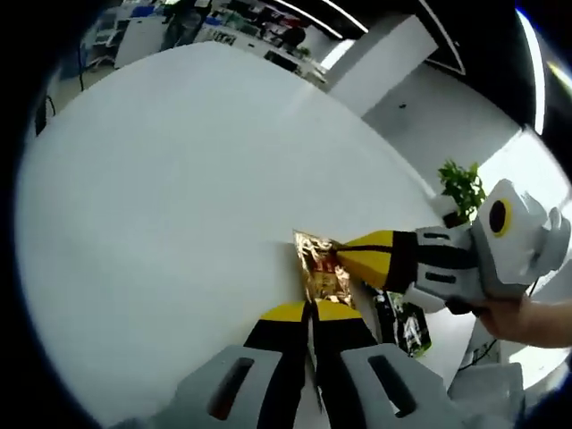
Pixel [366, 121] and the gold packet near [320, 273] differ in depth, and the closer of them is the gold packet near [320, 273].
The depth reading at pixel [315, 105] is 482 mm.
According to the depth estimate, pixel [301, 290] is 130 mm from the camera.
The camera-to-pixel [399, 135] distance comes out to 2513 mm.
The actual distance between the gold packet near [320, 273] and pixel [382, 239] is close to 59 mm.
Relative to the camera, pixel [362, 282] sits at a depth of 169 mm.
